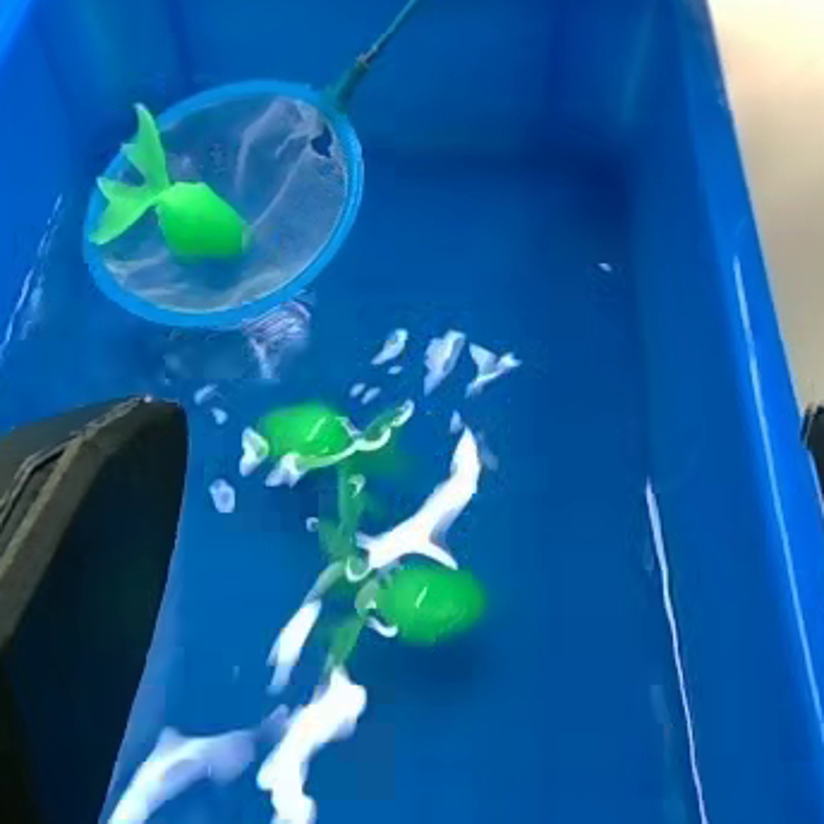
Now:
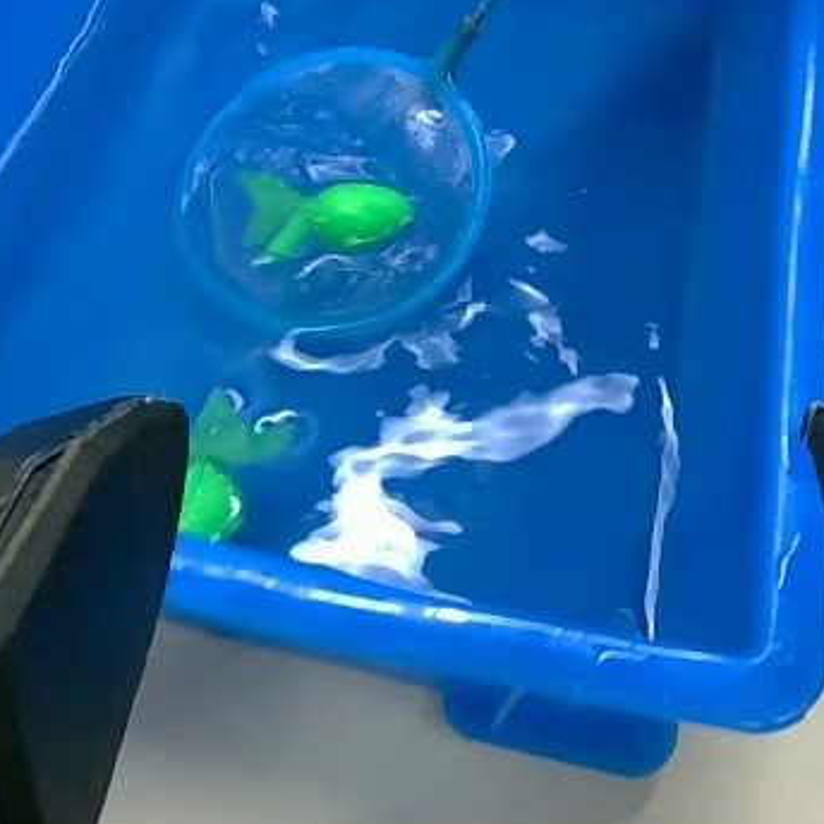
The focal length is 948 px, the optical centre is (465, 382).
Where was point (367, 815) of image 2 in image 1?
out of view
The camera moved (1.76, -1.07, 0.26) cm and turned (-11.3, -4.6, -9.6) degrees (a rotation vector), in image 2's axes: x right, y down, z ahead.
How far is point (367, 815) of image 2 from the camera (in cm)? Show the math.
Same point in image 1: out of view, so can't triangulate
Estimated depth ~ 17.1 cm
